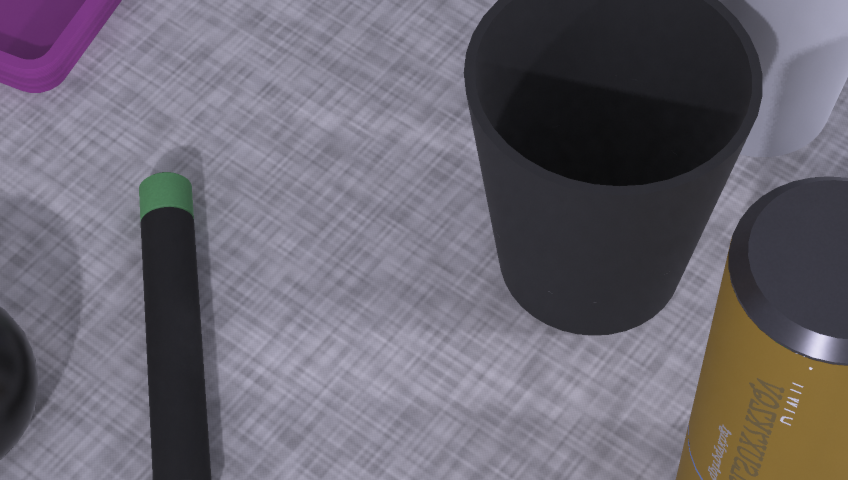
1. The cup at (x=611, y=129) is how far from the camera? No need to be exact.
0.60 metres
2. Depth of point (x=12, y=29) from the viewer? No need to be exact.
0.66 metres
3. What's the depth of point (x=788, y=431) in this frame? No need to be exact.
0.46 metres
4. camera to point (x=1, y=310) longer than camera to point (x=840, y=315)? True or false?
true
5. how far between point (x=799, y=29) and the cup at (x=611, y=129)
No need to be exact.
0.07 metres
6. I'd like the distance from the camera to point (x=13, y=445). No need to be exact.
0.55 metres
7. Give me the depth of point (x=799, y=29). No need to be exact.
0.56 metres
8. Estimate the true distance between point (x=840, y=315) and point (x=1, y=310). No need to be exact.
0.24 metres
